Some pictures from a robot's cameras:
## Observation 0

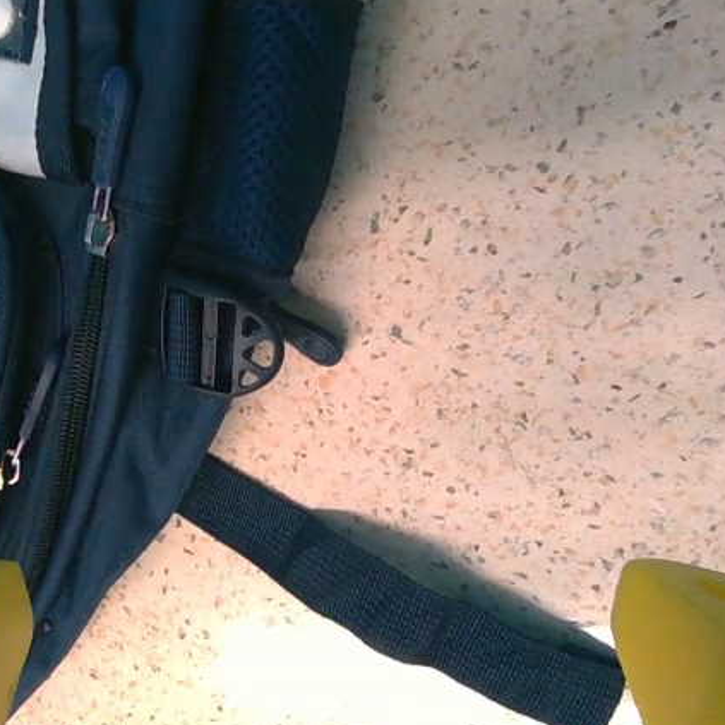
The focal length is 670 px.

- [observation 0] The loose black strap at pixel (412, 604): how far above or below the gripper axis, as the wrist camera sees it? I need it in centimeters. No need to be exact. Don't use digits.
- down by eight centimetres
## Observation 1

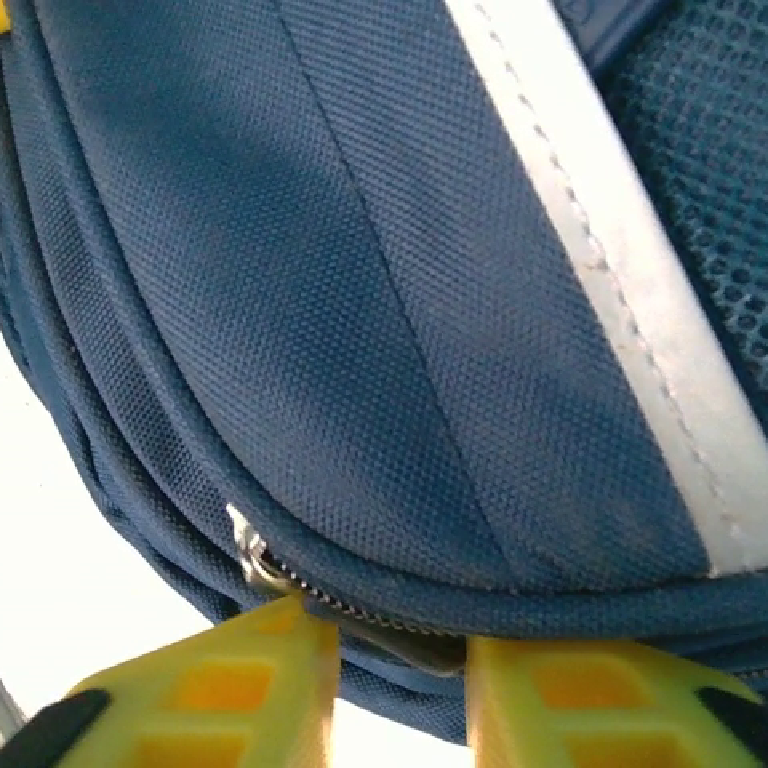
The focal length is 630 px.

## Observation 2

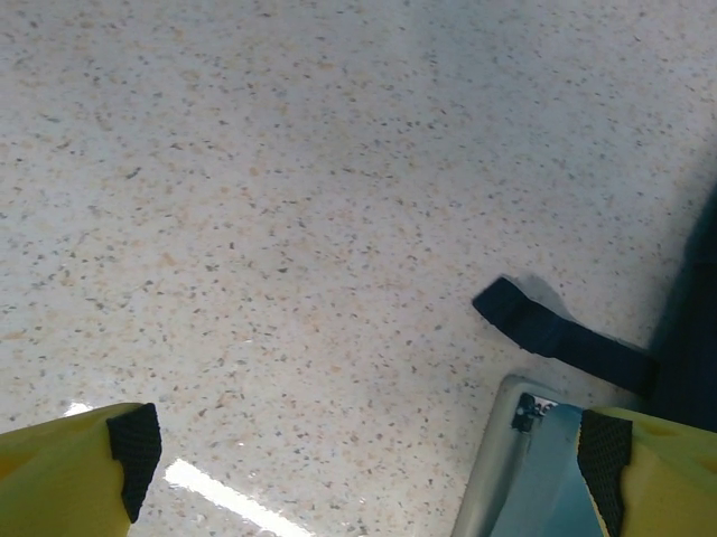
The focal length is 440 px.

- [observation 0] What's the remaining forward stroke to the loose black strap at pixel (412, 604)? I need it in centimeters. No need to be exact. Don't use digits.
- seven centimetres
